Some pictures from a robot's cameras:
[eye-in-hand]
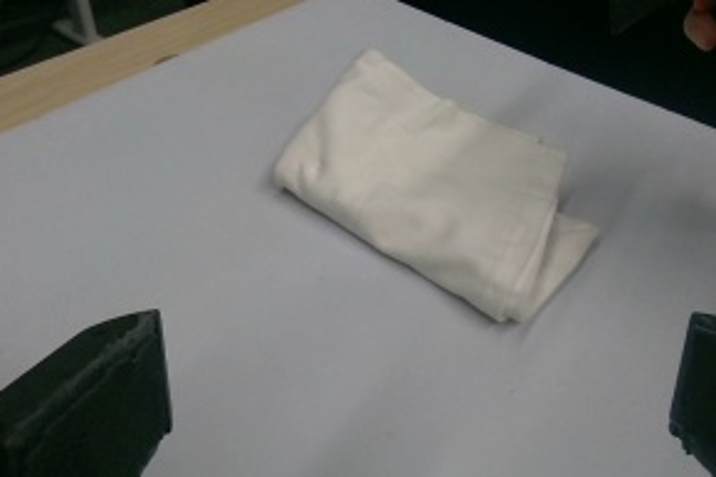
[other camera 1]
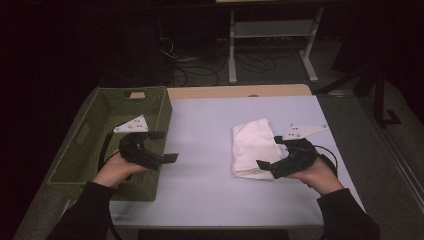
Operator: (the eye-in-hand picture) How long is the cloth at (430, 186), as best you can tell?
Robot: Best guess, 20.0 cm.
